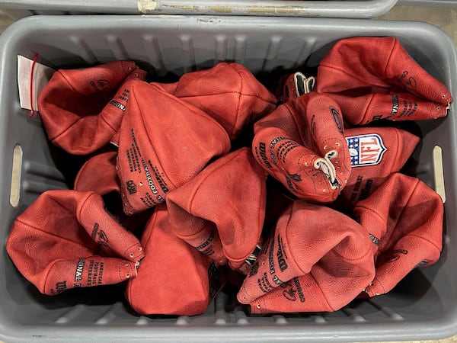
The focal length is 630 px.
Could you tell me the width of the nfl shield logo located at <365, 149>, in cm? around 4.8 cm
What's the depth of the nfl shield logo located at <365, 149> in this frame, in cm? around 100.9 cm
